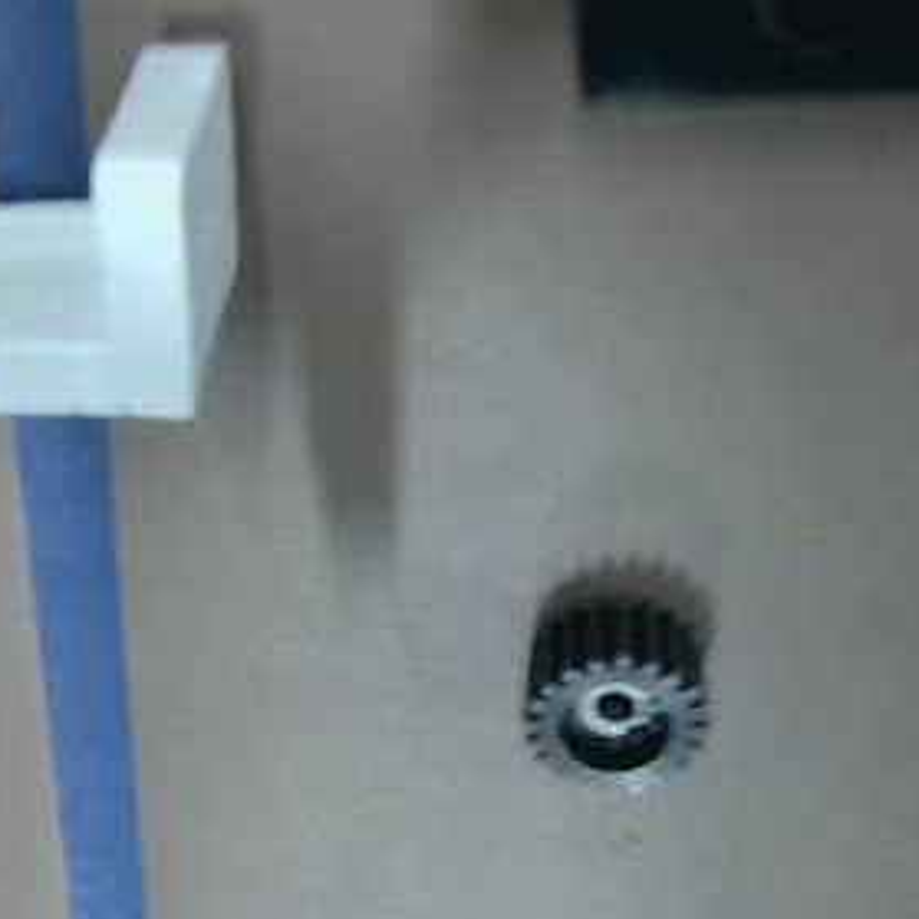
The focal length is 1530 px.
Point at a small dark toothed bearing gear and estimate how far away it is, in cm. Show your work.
Pixel: (620, 716)
Opposite edges: (615, 597), (615, 792)
Apparent span = 792 - 597 = 195 px
Actual span ~ 2.3 cm
Depth = focal length * actual span / apparent span = 1530 * 2.3 / 195 = 18.0 cm
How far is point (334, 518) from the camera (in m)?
0.17
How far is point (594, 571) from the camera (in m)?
0.17
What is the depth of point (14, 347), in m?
0.13
